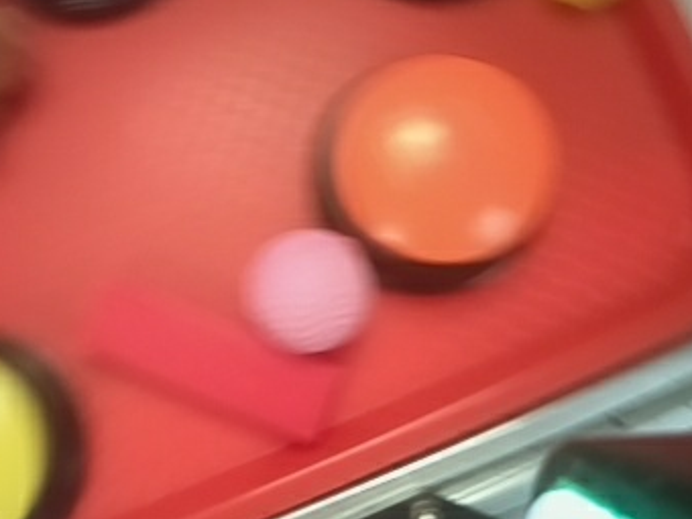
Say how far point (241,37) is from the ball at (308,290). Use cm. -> approximately 11.5 centimetres
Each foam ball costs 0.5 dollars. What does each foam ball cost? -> Each foam ball costs 0.5 dollars.
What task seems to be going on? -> The robot seems to be handling or sorting small colourful objects in a tray.
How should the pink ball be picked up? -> Grip gently around its middle so it doesn't roll.
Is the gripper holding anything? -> No, the gripper doesn't appear to be holding anything.
